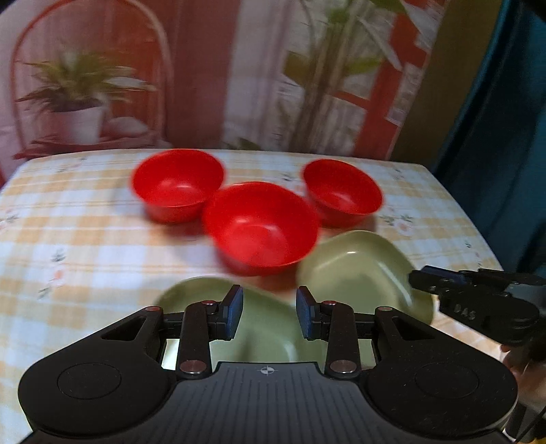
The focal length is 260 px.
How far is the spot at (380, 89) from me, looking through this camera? about 44.6 cm
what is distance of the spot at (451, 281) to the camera about 17.7 cm
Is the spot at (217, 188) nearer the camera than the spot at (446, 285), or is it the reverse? the spot at (446, 285)
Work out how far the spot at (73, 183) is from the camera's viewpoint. about 32.1 cm
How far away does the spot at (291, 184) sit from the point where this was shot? about 39.7 cm
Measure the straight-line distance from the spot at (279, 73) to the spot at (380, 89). about 22.0 cm
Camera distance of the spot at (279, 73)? about 42.0 cm
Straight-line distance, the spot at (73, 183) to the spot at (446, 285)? about 50.7 cm
